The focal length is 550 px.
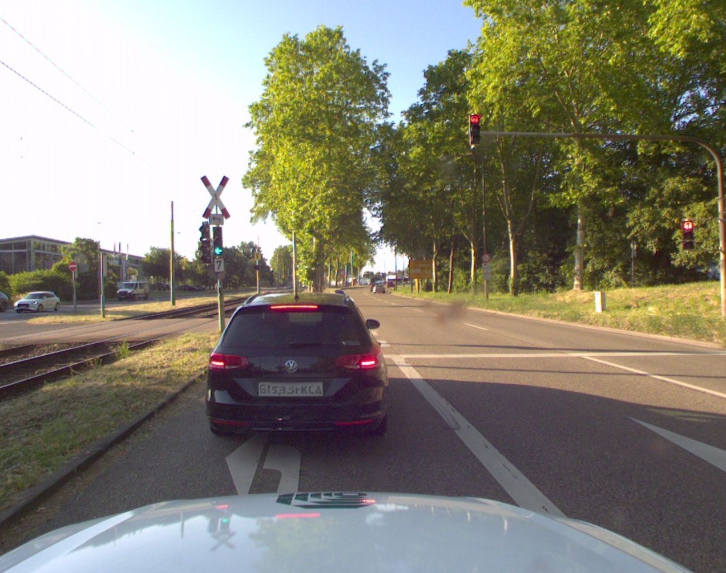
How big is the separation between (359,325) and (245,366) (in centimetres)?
110

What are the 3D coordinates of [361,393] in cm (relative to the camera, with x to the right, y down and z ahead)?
(-2, 95, 503)

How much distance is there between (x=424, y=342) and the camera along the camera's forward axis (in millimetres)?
14520

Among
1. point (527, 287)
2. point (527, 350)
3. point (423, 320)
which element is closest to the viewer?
point (527, 350)

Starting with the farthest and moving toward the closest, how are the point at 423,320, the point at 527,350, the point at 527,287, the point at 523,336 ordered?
the point at 527,287 → the point at 423,320 → the point at 523,336 → the point at 527,350

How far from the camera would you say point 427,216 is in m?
63.9

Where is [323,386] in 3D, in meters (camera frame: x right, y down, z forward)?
(-0.35, 0.87, 4.83)

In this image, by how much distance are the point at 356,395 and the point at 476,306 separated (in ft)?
101

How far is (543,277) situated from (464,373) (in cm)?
4498

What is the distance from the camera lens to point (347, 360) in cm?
491

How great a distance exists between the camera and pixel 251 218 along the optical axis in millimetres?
62359

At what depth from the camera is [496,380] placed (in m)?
8.92

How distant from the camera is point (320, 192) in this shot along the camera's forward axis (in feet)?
113

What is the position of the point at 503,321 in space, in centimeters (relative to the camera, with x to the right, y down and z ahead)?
(552, 138, 2245)

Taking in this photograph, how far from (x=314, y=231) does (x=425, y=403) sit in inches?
1380

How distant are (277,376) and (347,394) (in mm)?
627

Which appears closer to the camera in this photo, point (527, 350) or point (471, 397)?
point (471, 397)

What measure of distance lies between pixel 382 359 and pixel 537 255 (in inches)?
1941

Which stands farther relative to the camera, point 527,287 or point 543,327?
point 527,287

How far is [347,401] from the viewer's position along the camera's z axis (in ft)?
15.7

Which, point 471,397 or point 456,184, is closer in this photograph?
point 471,397

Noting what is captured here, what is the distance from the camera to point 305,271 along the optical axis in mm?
40985

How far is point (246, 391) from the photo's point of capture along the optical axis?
491 cm
